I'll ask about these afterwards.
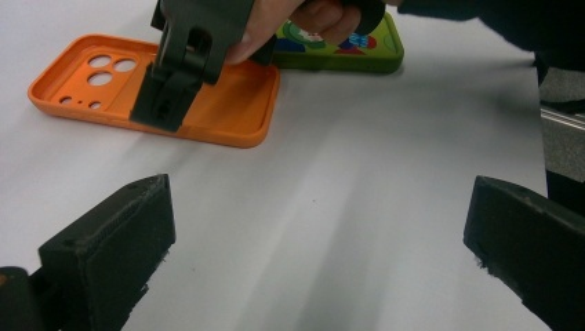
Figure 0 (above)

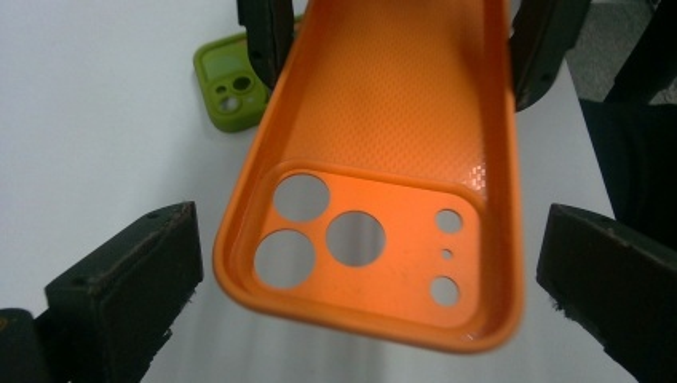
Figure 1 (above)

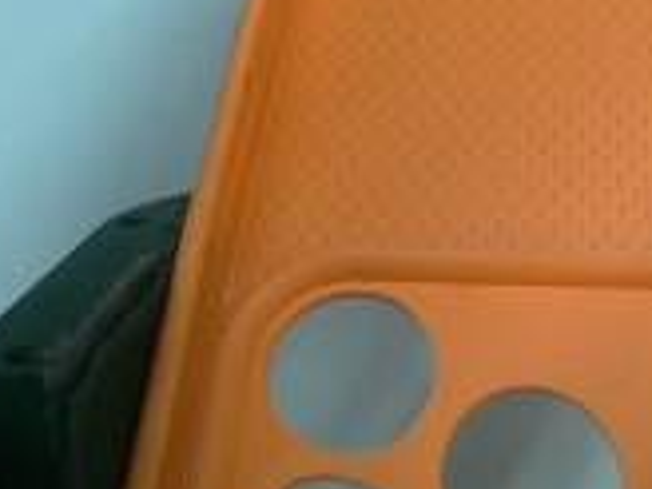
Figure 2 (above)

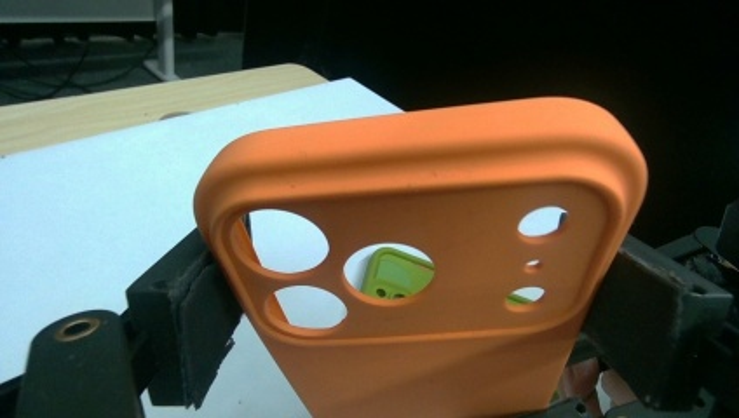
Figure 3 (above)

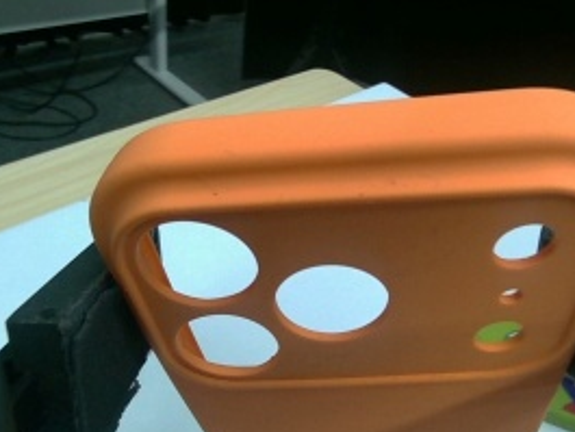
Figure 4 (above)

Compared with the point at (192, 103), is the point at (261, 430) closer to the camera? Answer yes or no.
Yes.

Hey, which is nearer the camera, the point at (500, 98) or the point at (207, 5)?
The point at (500, 98).

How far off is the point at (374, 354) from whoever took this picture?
~3.1 inches.

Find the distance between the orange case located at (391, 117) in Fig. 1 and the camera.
~4.5 inches.

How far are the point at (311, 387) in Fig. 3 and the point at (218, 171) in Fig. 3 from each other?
~2.7 inches.

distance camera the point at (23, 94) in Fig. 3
~51.8 inches.

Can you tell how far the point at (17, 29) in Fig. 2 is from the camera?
~7.9 inches.

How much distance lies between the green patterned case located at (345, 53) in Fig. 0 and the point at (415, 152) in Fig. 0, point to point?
~3.8 inches.

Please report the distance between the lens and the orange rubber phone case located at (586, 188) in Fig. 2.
~3.2 inches.

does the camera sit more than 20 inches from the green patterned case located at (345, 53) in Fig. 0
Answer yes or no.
No.

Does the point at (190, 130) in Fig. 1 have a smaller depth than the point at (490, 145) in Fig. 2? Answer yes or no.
No.

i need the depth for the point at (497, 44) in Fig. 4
~39.7 inches.

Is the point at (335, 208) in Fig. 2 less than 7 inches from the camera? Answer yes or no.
Yes.

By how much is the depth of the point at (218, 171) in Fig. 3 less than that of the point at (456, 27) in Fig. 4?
41.0 inches.

